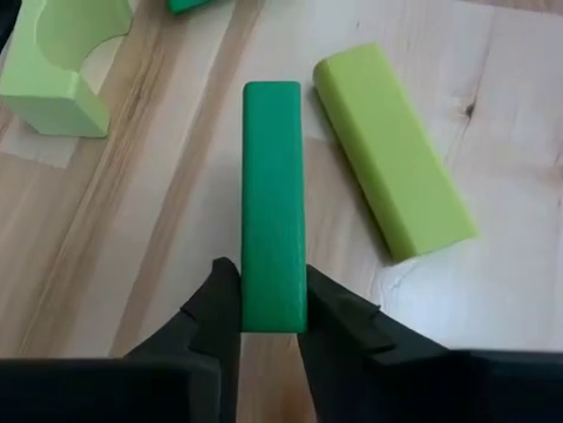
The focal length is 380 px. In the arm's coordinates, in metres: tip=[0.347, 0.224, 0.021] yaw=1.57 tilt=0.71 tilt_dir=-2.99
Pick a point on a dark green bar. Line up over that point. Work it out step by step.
Dark green bar: at (275, 195)
Going straight down, the gripper lands at: (269, 278)
Offset right in the picture ≈ 0.003 m
Offset up in the picture ≈ 0.014 m
Picture right, in the arm's axes = (cos(yaw), sin(yaw)) = (cos(1.57), sin(1.57)) = (0.001, 1.000)
Picture up, in the arm's axes = (-sin(yaw), cos(yaw)) = (-1.000, 0.001)
Move = offset right * picture right + offset up * picture up = 0.003 * (0.001, 1.000) + 0.014 * (-1.000, 0.001) = (-0.014, 0.003) m
Goal = tip + move = (0.347, 0.224) + (-0.014, 0.003) = (0.333, 0.227) m
Length of the move = sqrt((-0.014)^2 + 0.003^2) = 0.014 m
Lined up before the move (within 0.02 m)? 0.014 < 0.02, so yes
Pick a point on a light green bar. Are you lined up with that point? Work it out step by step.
Light green bar: at (393, 147)
Going straight down, the gripper lands at: (269, 278)
Offset right in the picture ≈ 0.042 m
Offset up in the picture ≈ 0.043 m
Picture right, in the arm's axes = (cos(yaw), sin(yaw)) = (cos(1.57), sin(1.57)) = (0.001, 1.000)
Picture up, in the arm's axes = (-sin(yaw), cos(yaw)) = (-1.000, 0.001)
Move = offset right * picture right + offset up * picture up = 0.042 * (0.001, 1.000) + 0.043 * (-1.000, 0.001) = (-0.043, 0.042) m
Goal = tip + move = (0.347, 0.224) + (-0.043, 0.042) = (0.304, 0.266) m
Length of the move = sqrt((-0.043)^2 + 0.042^2) = 0.060 m
Lined up (within 0.02 m)? 0.060 >= 0.02, so no
